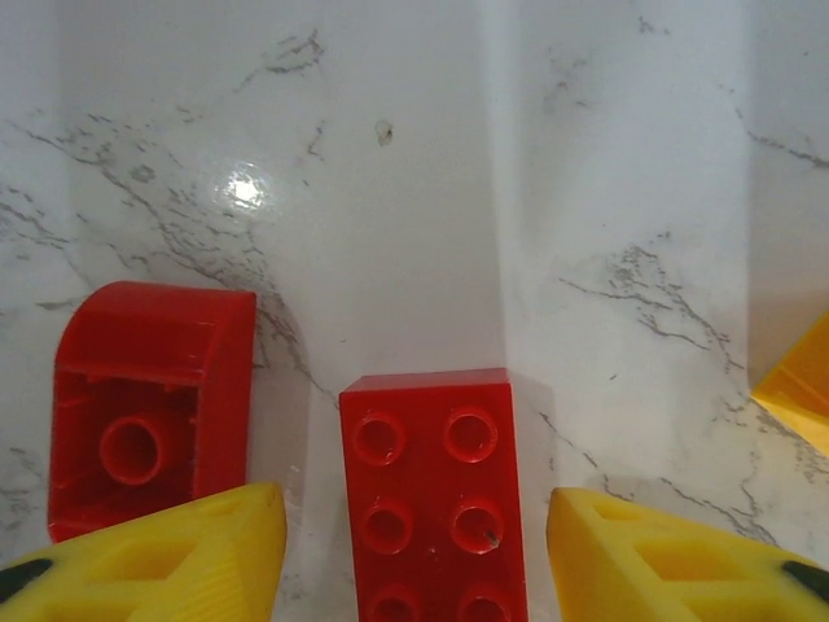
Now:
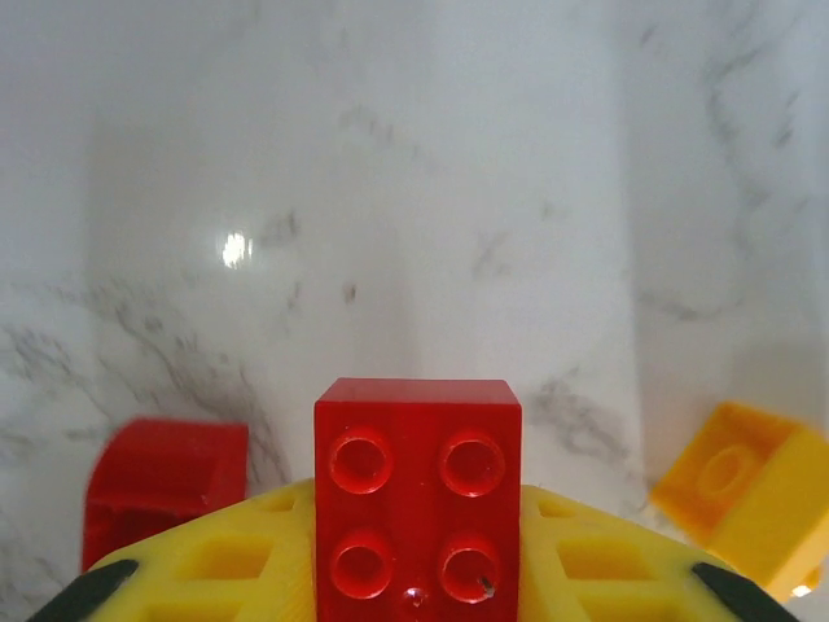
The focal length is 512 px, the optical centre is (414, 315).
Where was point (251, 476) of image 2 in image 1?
[259, 356]
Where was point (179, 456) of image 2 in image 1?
[170, 319]
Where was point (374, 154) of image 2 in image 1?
out of view
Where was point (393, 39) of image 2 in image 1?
out of view
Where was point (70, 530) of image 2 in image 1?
[48, 417]
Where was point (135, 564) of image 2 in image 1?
on the gripper
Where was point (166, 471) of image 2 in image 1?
[153, 335]
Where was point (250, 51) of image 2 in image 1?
out of view
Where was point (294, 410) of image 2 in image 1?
[312, 279]
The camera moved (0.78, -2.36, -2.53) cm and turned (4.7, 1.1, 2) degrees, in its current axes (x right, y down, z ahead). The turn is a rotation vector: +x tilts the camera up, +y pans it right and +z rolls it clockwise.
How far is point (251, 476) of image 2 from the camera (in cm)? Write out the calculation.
Match in image 1: (259, 356)
Lens distortion: small
Without the rotation = (259, 356) rotated by (-4.7, -1.1, -2) degrees = (249, 405)
Disparity in y = 405 - 476 = -71 px
Pixels from centre = 405 - 315 = 90 px
Depth = (focal length * move down - pixels from centre * move ahead) / disparity = (512 * (-2.36) - 90 * (-2.53)) / (-71) = (-1208.32 - (-227.7)) / (-71) = -980.62 / (-71) = 13.8 cm
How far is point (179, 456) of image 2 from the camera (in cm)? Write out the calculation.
Match in image 1: (170, 319)
Lens distortion: small
Without the rotation = (170, 319) rotated by (-4.7, -1.1, -2) degrees = (158, 370)
Disparity in y = 370 - 456 = -86 px
Pixels from centre = 370 - 315 = 55 px
Depth = (focal length * move down - pixels from centre * move ahead) / disparity = (512 * (-2.36) - 55 * (-2.53)) / (-86) = (-1208.32 - (-139.15)) / (-86) = -1069.17 / (-86) = 12.4 cm
